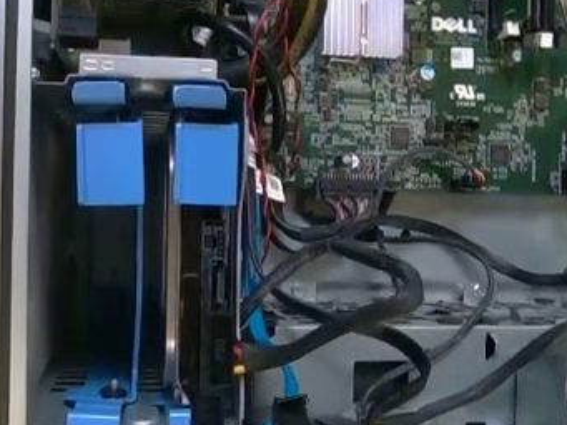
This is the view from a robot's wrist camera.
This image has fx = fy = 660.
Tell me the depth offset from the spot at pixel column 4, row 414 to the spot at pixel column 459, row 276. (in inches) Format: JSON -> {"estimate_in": 8.0}
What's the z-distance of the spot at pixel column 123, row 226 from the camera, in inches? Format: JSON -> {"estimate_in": 13.6}
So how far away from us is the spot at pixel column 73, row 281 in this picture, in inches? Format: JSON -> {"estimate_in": 13.1}
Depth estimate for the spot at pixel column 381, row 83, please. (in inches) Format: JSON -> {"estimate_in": 14.5}
